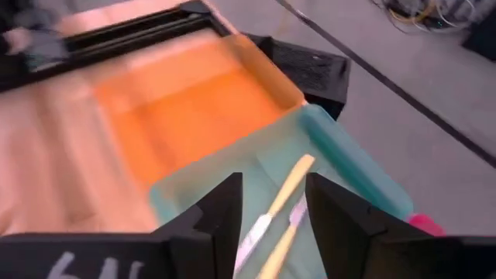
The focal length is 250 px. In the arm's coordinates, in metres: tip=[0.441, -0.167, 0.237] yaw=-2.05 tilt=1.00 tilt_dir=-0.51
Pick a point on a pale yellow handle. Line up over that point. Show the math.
Pale yellow handle: at (305, 162)
Where the gripper would land: (252, 273)
Gap right in the picture: about 0.079 m
Gap up in the picture: about 0.145 m
Picture right, in the arm's axes = (cos(yaw), sin(yaw)) = (cos(-2.05), sin(-2.05)) = (-0.461, -0.887)
Picture up, in the arm's axes = (-sin(yaw), cos(yaw)) = (0.887, -0.461)
Move = gap right * picture right + gap up * picture up = 0.079 * (-0.461, -0.887) + 0.145 * (0.887, -0.461) = (0.092, -0.137) m
New position = tip + move = (0.441, -0.167) + (0.092, -0.137) = (0.533, -0.304) m
Length of the move = sqrt(0.092^2 + (-0.137)^2) = 0.165 m
Lined up before the move (within 0.02 m)? 0.165 >= 0.02, so no
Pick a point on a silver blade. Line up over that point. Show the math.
Silver blade: at (298, 210)
Where the gripper would land: (252, 273)
Gap right in the picture: about 0.063 m
Gap up in the picture: about 0.077 m
Picture right, in the arm's axes = (cos(yaw), sin(yaw)) = (cos(-2.05), sin(-2.05)) = (-0.461, -0.887)
Picture up, in the arm's axes = (-sin(yaw), cos(yaw)) = (0.887, -0.461)
Move = gap right * picture right + gap up * picture up = 0.063 * (-0.461, -0.887) + 0.077 * (0.887, -0.461) = (0.039, -0.091) m
New position = tip + move = (0.441, -0.167) + (0.039, -0.091) = (0.480, -0.258) m
Length of the move = sqrt(0.039^2 + (-0.091)^2) = 0.099 m
Lined up before the move (within 0.02 m)? 0.099 >= 0.02, so no
